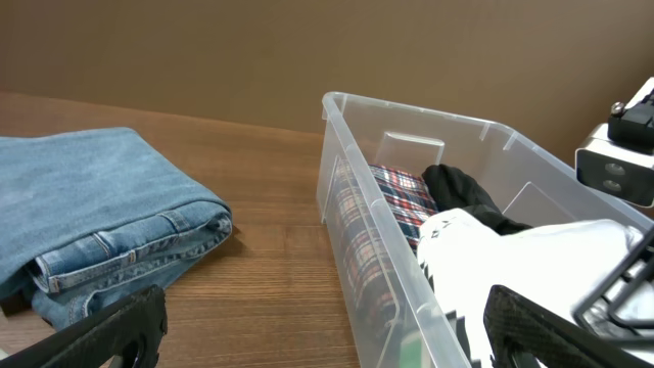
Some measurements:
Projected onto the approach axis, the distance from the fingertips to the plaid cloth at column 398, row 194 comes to 27.1 centimeters.
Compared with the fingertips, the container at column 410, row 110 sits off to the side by 10.5 centimeters to the right.
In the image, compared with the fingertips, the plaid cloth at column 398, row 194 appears higher.
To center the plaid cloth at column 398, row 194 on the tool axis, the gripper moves 8.0 centimeters to the right and 10.8 centimeters down.
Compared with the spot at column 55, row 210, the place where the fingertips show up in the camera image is lower.
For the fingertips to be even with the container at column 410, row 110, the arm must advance 35.6 centimeters.
